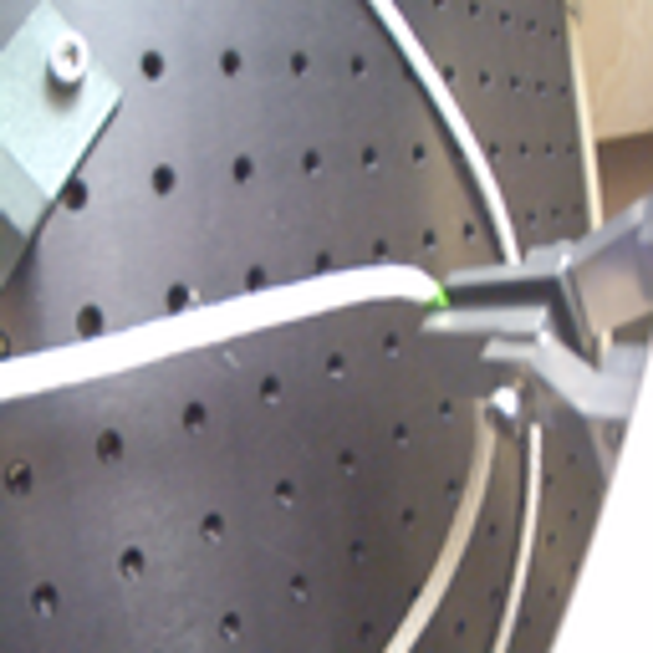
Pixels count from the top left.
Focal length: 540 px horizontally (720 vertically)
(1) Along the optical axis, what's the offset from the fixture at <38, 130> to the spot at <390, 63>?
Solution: That's about 2.9 inches.
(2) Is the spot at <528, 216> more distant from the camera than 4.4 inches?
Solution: yep
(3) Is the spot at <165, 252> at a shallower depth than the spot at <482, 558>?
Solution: yep
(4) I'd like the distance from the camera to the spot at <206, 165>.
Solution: Estimated at 5.8 inches.
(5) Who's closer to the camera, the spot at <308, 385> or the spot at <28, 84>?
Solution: Looks like the spot at <28, 84>.
